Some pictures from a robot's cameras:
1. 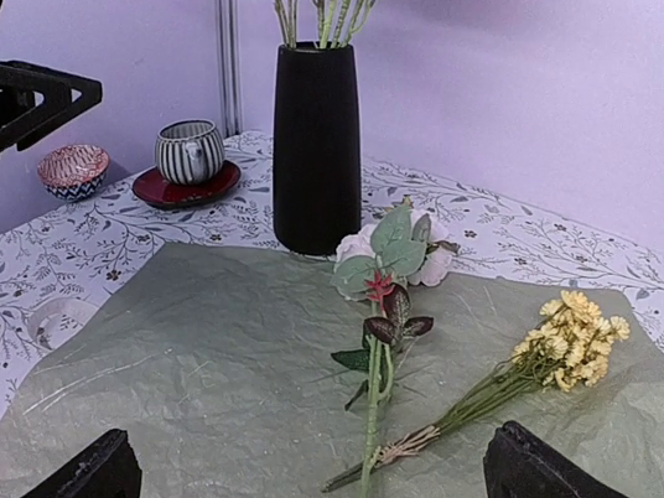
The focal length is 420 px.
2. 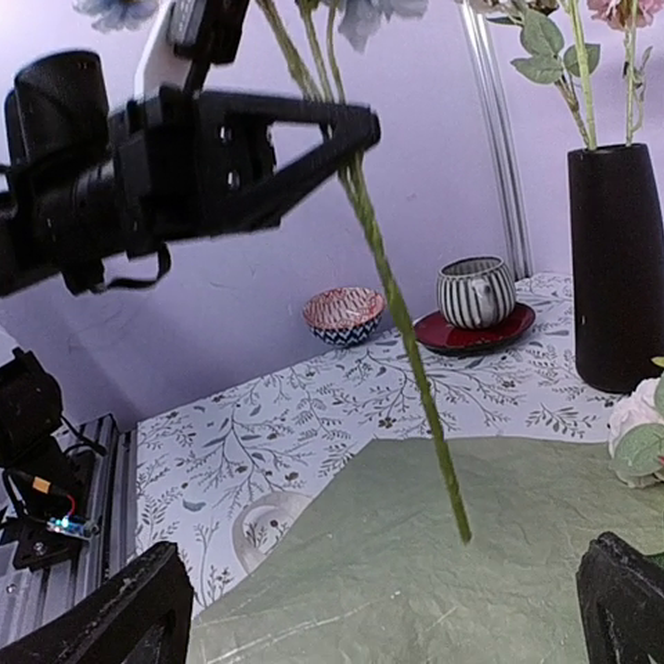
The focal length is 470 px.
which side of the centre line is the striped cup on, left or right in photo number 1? left
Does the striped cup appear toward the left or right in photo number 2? right
